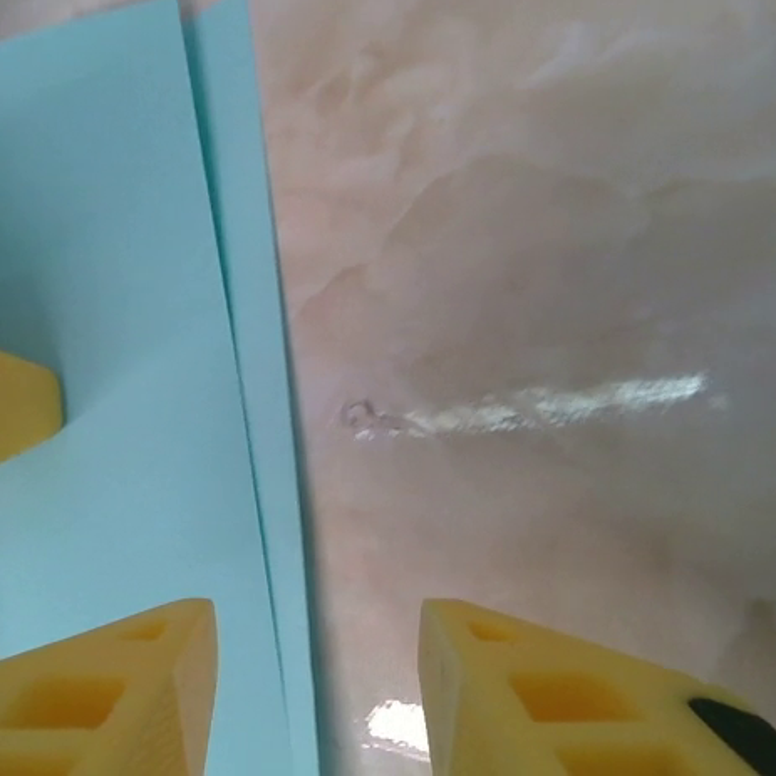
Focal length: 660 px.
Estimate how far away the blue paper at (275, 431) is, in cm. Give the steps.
Physical size ≈ 16.3 cm
Endpoints: (214, 7), (314, 701)
Size in the image = √((314 - 214)² + (701 - 7)²) = 701 px
Distance from the camera = focal length × physical size / size in the image = 660 × 16.3 / 701 = 15.3 cm
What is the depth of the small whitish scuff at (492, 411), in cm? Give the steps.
Physical size ≈ 6.4 cm
Endpoints: (348, 424), (700, 394)
Size in the image = √((700 - 348)² + (424 - 394)²) = 353 px
Distance from the camera = focal length × physical size / size in the image = 660 × 6.4 / 353 = 12.0 cm
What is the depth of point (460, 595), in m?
0.124
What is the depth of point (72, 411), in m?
0.190
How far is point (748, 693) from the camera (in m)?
0.098
